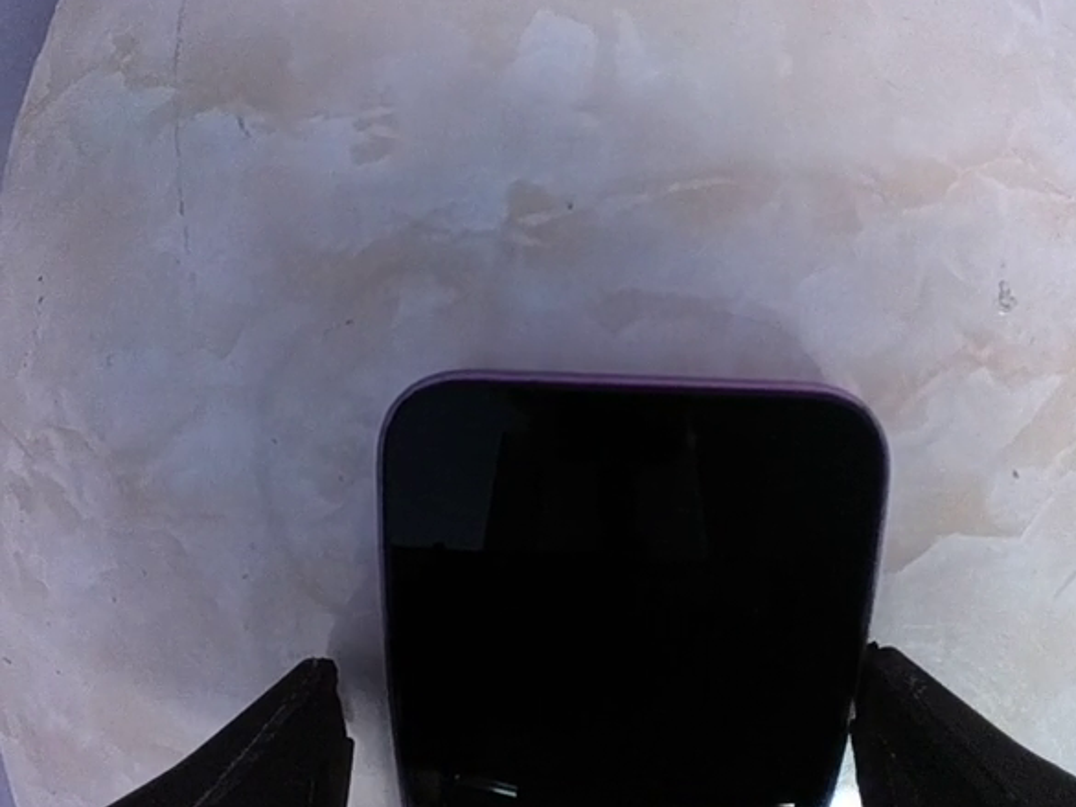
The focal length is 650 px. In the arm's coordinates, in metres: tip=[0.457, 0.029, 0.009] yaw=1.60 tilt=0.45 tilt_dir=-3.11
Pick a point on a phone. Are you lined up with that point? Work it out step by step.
Phone: pixel (631, 565)
Going straight down, the gripper lands at: (598, 695)
Gap right in the image ≈ 0.005 m
Gap up in the image ≈ 0.025 m
Image right, in the arm's axes = (cos(yaw), sin(yaw)) = (cos(1.60), sin(1.60)) = (-0.029, 1.000)
Image up, in the arm's axes = (-sin(yaw), cos(yaw)) = (-1.000, -0.029)
Move = gap right * image right + gap up * image up = 0.005 * (-0.029, 1.000) + 0.025 * (-1.000, -0.029) = (-0.025, 0.004) m
Target = tip + move = (0.457, 0.029) + (-0.025, 0.004) = (0.432, 0.033) m
Length of the move = sqrt((-0.025)^2 + 0.004^2) = 0.025 m
Lined up (within 0.02 m)? 0.025 >= 0.02, so no
